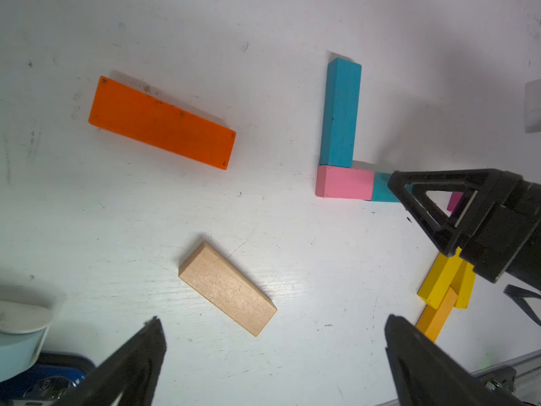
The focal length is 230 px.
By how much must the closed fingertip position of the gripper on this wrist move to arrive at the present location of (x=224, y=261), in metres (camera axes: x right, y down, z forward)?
(-0.041, -0.004, 0.095)

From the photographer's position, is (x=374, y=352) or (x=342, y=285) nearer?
(x=342, y=285)

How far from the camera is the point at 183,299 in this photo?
7.62 inches

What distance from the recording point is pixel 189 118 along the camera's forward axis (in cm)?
16.4

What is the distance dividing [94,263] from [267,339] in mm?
161

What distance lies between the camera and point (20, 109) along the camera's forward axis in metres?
0.143

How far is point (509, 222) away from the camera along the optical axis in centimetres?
14.8

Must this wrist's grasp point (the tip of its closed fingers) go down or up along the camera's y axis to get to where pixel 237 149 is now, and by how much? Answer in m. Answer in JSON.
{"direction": "up", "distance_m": 0.092}

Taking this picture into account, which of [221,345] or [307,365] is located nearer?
[221,345]

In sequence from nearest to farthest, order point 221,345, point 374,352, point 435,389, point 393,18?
point 435,389
point 221,345
point 393,18
point 374,352

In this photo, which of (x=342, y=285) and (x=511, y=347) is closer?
(x=342, y=285)

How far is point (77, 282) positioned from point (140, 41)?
0.537ft

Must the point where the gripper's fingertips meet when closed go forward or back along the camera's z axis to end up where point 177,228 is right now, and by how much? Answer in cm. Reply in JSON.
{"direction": "forward", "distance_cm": 8.8}

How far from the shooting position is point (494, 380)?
15.71 inches

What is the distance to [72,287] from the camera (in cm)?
16.4

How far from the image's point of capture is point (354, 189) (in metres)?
0.222

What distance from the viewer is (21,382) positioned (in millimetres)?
153

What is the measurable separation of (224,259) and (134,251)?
67 millimetres

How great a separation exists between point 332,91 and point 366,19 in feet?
0.280

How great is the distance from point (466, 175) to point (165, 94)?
240mm

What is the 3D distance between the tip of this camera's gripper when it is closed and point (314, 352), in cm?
19.1

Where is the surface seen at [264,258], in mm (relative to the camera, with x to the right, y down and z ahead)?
(-5, 49, 214)

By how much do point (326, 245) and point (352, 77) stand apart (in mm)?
154

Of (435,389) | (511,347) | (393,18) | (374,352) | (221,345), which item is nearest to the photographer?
(435,389)

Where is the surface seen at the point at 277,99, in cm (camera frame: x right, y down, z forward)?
(0.6, -8.5, 19.9)

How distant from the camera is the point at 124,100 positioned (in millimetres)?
150

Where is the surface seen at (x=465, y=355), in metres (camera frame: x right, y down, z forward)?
(0.326, 0.238, 0.370)
